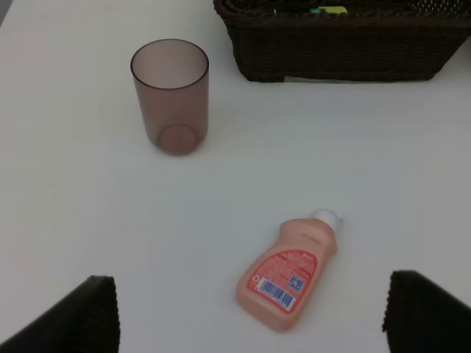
how long is the cup at (170, 95) actually, not in the image
Answer:
112 millimeters.
Can you estimate how wide the cup at (170, 95) actually is?
Answer:
63 millimeters.
i need the depth for the pink bottle at (289, 271)
Answer:
363 millimeters.
